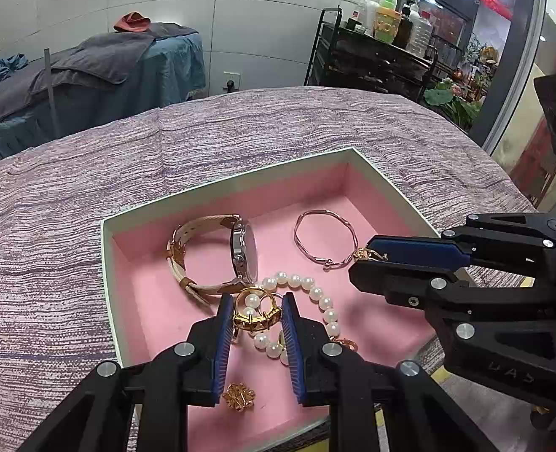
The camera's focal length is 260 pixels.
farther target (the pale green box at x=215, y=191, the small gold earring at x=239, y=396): pale green box
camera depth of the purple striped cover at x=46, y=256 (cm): 15.4
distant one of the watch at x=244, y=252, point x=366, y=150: point x=366, y=150
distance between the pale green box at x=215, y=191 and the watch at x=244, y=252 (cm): 4.9
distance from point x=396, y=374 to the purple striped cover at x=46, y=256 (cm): 25.1
